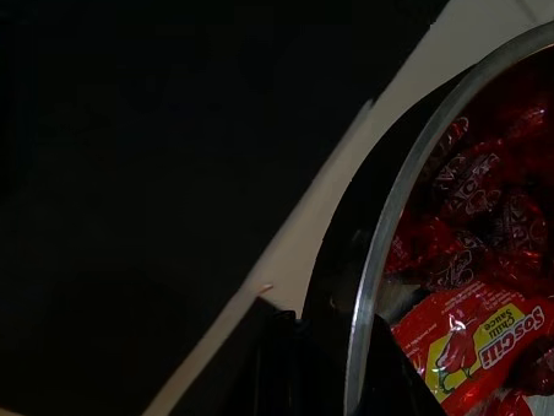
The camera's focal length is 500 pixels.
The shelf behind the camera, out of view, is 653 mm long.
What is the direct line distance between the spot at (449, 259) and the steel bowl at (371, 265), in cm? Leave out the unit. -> 5.8
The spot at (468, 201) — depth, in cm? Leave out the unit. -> 13.3
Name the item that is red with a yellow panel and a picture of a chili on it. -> A chili sauce sachet
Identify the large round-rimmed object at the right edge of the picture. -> A metal bowl
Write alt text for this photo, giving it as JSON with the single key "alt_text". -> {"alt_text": "A dimly lit view of a metal bowl holding red sachets and shiny red wrappers, with a large dark area to the left."}
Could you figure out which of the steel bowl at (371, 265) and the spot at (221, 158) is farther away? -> spot at (221, 158)
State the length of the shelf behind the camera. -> The shelf behind the camera is 653 mm long.
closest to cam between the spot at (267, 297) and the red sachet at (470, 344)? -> red sachet at (470, 344)
